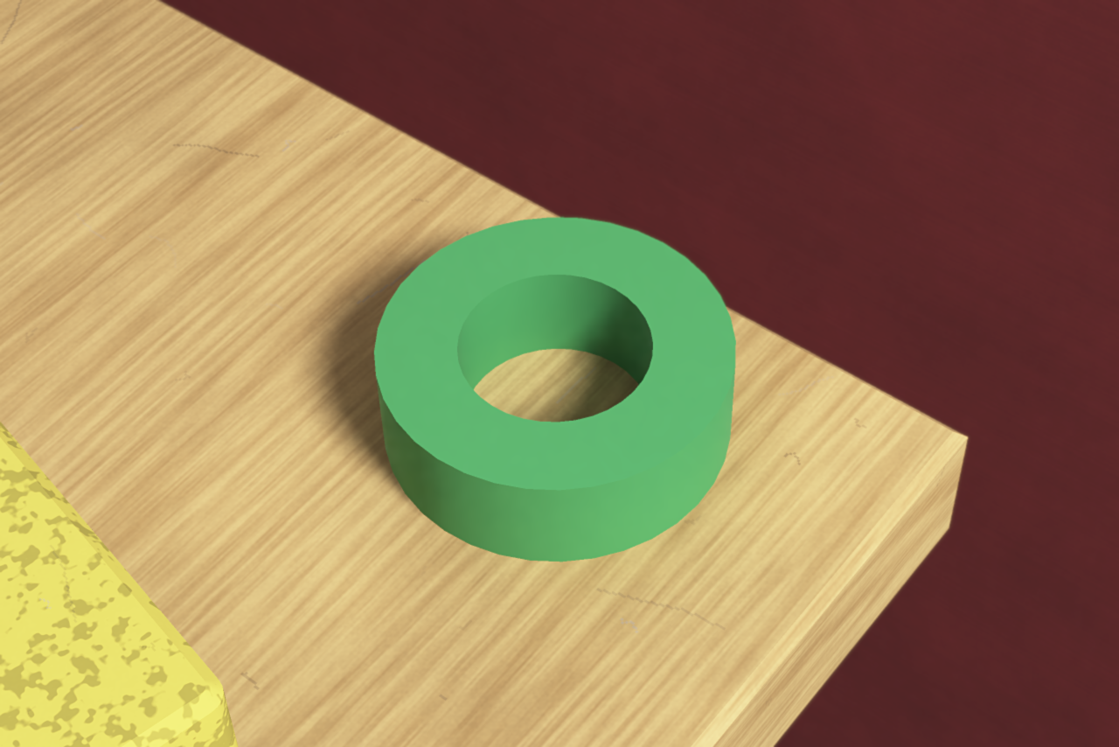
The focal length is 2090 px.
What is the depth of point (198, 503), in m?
0.345
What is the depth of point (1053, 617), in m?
0.858
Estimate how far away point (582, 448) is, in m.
0.327
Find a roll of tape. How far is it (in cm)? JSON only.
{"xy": [554, 465], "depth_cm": 32.5}
